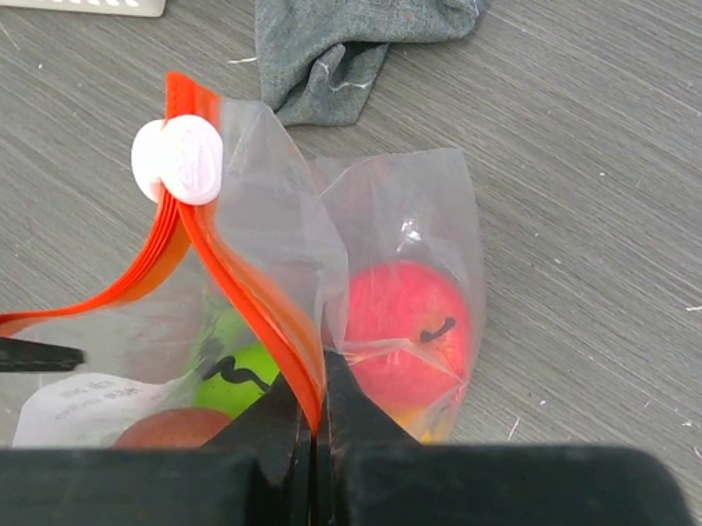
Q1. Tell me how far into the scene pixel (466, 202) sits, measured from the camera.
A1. around 36.3cm

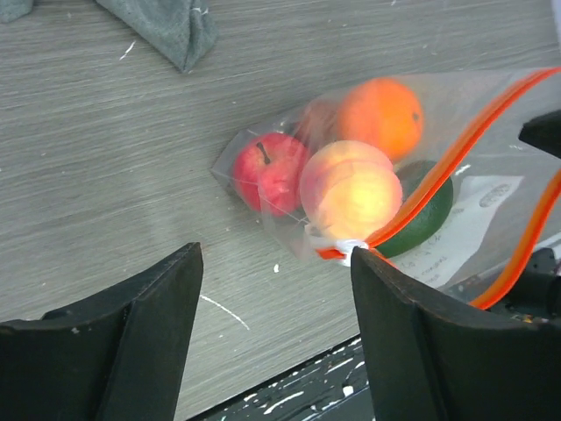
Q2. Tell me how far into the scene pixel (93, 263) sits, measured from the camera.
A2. around 32.2cm

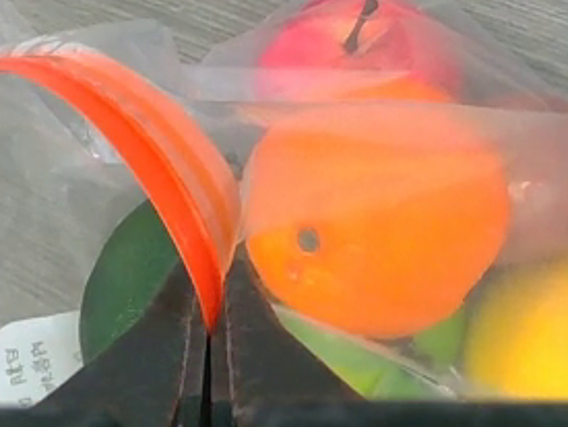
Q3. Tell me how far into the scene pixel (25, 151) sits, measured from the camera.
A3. around 40.3cm

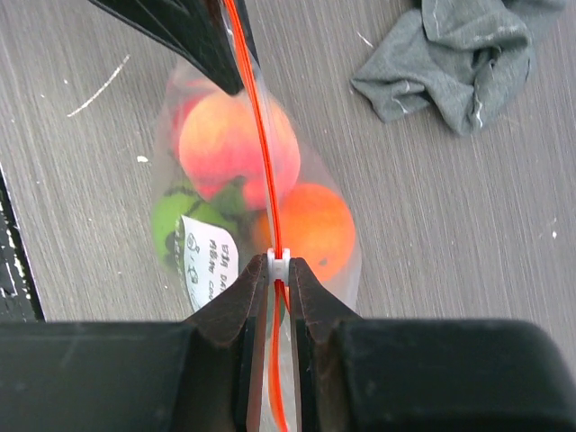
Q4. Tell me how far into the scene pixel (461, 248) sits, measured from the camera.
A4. around 42.7cm

